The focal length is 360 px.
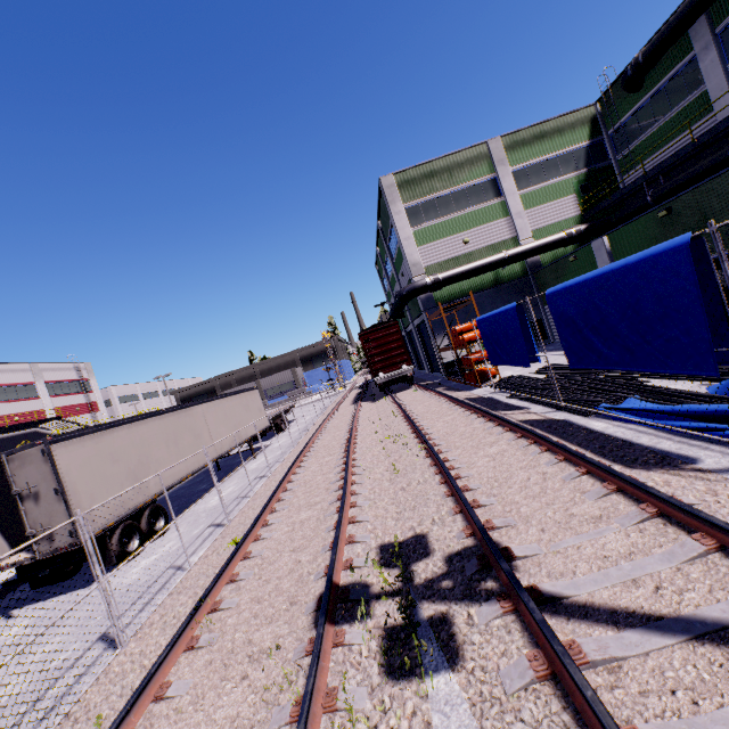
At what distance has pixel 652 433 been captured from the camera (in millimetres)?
6766

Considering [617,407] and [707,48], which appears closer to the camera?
[617,407]

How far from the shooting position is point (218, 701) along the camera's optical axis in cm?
374

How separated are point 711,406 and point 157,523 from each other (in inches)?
578

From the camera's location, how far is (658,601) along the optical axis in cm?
327

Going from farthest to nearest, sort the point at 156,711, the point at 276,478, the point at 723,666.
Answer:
1. the point at 276,478
2. the point at 156,711
3. the point at 723,666

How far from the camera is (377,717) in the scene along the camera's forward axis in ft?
10.1

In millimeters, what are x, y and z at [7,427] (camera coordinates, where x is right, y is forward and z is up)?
(-33371, 34062, -5908)

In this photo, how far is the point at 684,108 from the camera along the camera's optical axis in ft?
66.4

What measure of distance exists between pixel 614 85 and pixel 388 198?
16201 mm

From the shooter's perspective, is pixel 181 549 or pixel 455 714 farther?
pixel 181 549

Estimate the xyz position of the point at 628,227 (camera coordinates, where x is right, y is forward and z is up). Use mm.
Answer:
(11880, 16422, 6184)

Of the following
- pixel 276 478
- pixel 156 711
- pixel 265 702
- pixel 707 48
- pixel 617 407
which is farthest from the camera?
pixel 707 48

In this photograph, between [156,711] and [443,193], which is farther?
[443,193]

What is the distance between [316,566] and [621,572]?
4.04 meters

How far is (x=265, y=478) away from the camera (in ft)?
44.3

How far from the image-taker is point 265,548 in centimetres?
699

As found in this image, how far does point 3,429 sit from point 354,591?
44.1 m

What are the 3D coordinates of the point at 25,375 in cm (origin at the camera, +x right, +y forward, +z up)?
(-3820, 4109, -122)

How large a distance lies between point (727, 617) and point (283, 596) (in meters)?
4.84

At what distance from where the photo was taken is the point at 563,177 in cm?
2598

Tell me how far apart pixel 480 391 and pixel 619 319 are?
34.1 feet

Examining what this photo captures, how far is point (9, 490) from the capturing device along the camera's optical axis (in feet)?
34.2
